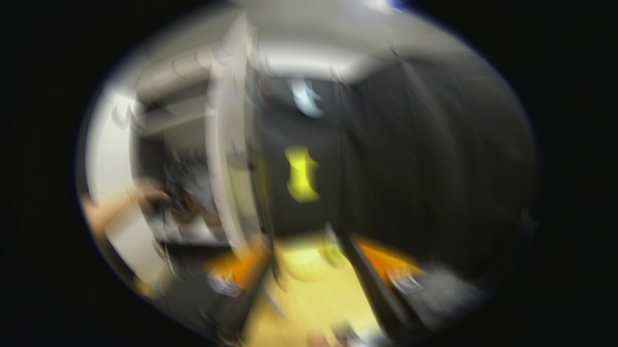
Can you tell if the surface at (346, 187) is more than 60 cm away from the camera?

yes

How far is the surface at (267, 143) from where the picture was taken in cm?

95.9

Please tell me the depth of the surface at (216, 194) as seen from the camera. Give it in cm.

14.8

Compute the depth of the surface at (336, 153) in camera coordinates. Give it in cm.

115.6

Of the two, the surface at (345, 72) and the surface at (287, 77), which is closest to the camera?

surface at (287, 77)

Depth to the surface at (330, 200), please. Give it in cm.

117.9

